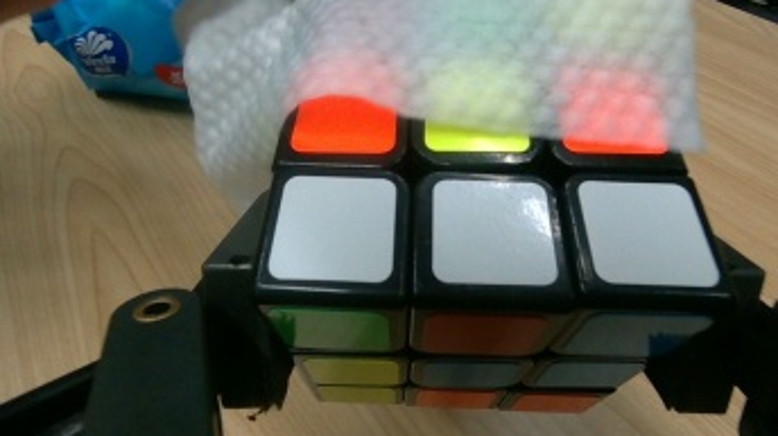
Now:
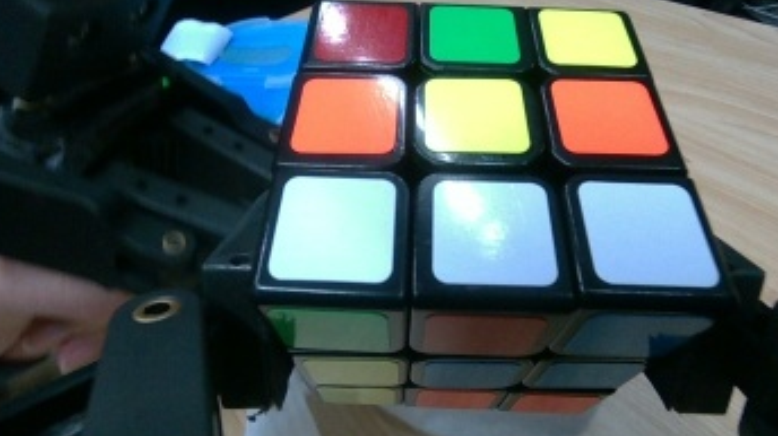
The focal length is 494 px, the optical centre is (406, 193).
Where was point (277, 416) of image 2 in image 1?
hidden
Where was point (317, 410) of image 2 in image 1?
hidden
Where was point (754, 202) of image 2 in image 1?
[719, 162]
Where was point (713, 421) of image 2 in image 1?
hidden
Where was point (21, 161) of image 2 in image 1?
out of view
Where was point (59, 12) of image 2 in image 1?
out of view
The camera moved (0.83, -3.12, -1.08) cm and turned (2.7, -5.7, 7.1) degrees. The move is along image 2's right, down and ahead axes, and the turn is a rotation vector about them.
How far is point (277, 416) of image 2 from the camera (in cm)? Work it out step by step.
In image 1: hidden, so can't triangulate
Estimated depth ≈ 20.0 cm
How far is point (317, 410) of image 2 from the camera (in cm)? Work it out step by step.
In image 1: hidden, so can't triangulate
Estimated depth ≈ 20.0 cm
